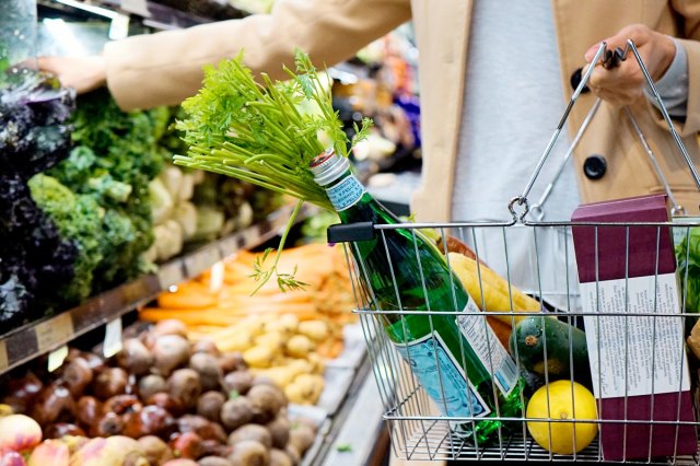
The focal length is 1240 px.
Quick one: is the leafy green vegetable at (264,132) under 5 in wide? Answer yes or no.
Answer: No
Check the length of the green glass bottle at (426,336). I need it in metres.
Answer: ~0.30 m
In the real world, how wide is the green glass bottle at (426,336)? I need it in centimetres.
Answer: ~8 cm
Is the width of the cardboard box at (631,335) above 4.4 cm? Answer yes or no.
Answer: Yes
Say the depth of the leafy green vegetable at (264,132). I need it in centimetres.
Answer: ~106 cm
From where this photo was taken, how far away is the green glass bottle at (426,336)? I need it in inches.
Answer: ~43 in
